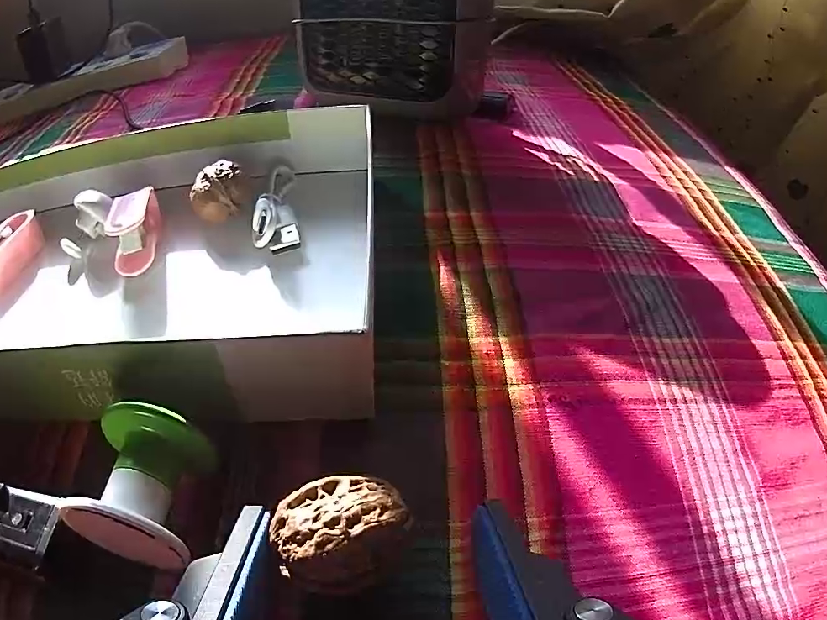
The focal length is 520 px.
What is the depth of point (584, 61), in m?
0.399
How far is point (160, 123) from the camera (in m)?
0.308
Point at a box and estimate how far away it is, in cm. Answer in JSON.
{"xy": [198, 307], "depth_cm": 17.9}
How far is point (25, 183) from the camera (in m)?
0.225
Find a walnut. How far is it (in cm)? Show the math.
Pixel: (339, 533)
Endpoints: (279, 556), (408, 509)
Apparent size = sqrt((408 - 279)^2 + (556 - 509)^2) = 137 px
Real size: about 2.9 cm
Depth = focal length * real size / apparent size = 520 * 2.9 / 137 = 11.0 cm
